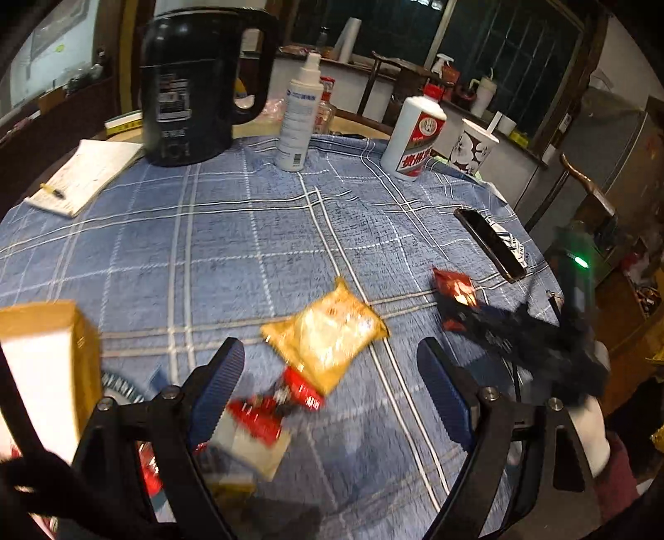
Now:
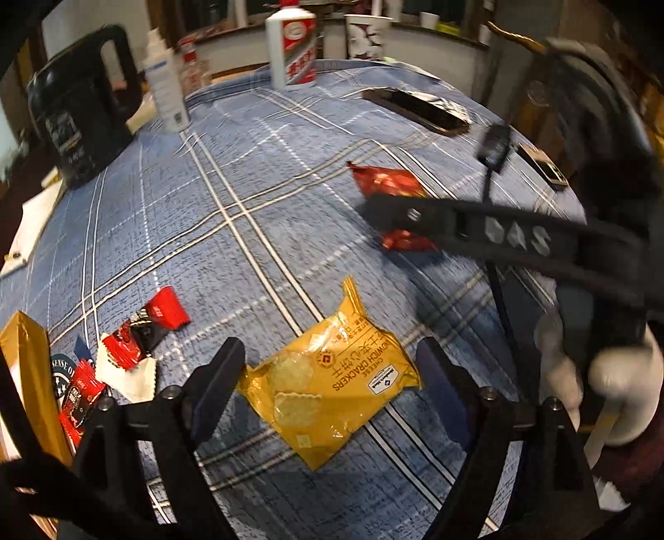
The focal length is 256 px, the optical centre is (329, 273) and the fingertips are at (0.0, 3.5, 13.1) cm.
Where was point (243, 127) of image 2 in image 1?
[370, 215]
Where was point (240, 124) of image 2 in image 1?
[366, 208]
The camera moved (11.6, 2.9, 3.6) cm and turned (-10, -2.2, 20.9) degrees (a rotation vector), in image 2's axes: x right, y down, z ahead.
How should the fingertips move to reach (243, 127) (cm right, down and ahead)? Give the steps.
Match in image 1: (370, 215)
Lens distortion: too large to triangulate
Depth ~ 24.9 cm
Right of the camera ~ -9.9 cm
Down from the camera ~ -16.9 cm
From the fingertips = (right, down, depth) - fingertips = (-9.9, -16.9, 24.9) - (0.0, 3.5, 13.1) = (-9.9, -20.4, 11.8) cm
Would the fingertips close on that exact spot? no
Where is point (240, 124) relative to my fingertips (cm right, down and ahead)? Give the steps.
Match in image 1: (366, 208)
Lens distortion: too large to triangulate
Depth ~ 25.6 cm
Right of the camera ~ -10.6 cm
Down from the camera ~ -17.9 cm
From the fingertips = (right, down, depth) - fingertips = (-10.6, -17.9, 25.6) - (0.0, 3.5, 13.1) = (-10.6, -21.4, 12.5) cm
Would the fingertips close on that exact spot? no
